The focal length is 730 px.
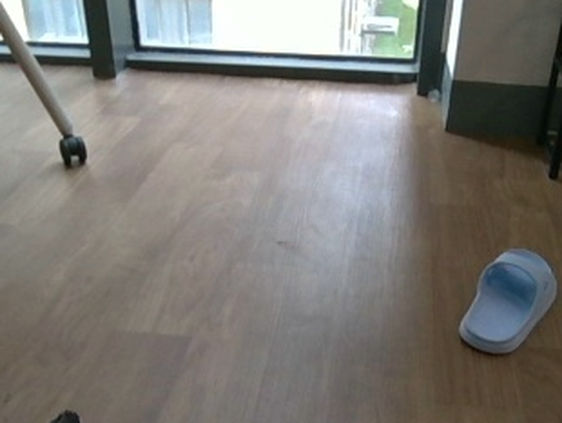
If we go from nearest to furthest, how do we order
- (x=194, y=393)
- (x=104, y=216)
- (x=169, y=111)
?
(x=194, y=393) < (x=104, y=216) < (x=169, y=111)

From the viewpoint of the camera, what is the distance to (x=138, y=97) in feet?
6.217

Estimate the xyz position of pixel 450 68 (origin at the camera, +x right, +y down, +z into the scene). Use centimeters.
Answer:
(36.5, -30.5, 157.9)

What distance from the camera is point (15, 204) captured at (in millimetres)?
1324

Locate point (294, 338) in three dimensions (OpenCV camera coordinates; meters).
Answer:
(0.018, 0.168, 0.946)

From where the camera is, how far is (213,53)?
2110 mm

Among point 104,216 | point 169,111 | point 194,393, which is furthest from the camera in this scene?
point 169,111

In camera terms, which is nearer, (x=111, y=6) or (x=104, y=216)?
(x=104, y=216)

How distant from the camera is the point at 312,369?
2.919 ft

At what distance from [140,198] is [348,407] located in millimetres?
662

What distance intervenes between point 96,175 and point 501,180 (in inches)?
30.87

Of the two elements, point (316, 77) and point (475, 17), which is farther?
point (316, 77)

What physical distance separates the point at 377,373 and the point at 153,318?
1.050ft

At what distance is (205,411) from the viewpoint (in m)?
0.823

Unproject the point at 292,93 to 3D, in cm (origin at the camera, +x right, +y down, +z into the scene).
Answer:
(3.2, -30.0, 191.0)

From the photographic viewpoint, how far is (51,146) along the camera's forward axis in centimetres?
156.3

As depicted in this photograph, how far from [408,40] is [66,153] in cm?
101.4

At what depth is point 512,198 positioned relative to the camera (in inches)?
52.15

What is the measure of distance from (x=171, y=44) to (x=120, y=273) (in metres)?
1.205

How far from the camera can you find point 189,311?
3.301ft

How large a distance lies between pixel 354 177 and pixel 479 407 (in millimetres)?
674

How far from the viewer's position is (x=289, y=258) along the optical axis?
1.135m

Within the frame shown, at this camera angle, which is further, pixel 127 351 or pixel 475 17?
pixel 475 17
